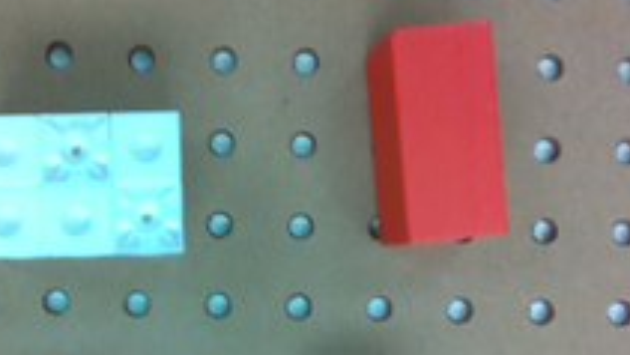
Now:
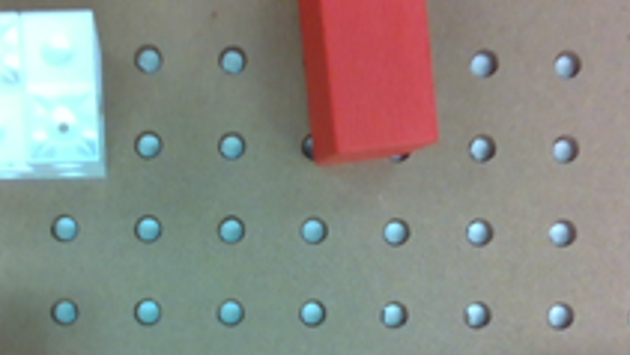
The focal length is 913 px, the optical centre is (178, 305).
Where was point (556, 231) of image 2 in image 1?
[615, 311]
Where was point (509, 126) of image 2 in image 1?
[570, 210]
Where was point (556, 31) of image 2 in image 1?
[617, 119]
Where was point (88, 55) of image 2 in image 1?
[172, 150]
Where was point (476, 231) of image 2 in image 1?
[537, 310]
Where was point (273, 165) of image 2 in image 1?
[340, 245]
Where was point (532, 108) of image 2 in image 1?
[593, 193]
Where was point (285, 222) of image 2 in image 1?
[351, 299]
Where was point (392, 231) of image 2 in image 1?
[455, 309]
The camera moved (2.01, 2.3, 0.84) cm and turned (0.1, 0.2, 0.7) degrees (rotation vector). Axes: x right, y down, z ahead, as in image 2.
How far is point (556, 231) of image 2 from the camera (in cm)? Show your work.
In image 1: (615, 311)
Lens distortion: small
With the camera's turn undone = (615, 311) rotated by (-0.1, -0.2, -0.7) degrees = (611, 307)
Shift in y = 307 − 231 = 76 px
Pixels from centre = 307 − 305 = 2 px
Depth = (focal length × move down − pixels from centre × move ahead) ÷ shift = (913 × 2.3 − 2 × 0.84) ÷ 76 = (2099.9 − 1.68) ÷ 76 = 2098.22 ÷ 76 = 27.6 cm
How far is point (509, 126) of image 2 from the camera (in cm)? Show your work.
In image 1: (570, 210)
Lens distortion: small
With the camera's turn undone = (570, 210) rotated by (-0.1, -0.2, -0.7) degrees = (565, 207)
Shift in y = 207 − 126 = 81 px
Pixels from centre = 207 − 305 = -98 px
Depth = (focal length × move down − pixels from centre × move ahead) ÷ shift = (913 × 2.3 − (-98) × 0.84) ÷ 81 = (2099.9 − (-82.32)) ÷ 81 = 2182.22 ÷ 81 = 26.9 cm
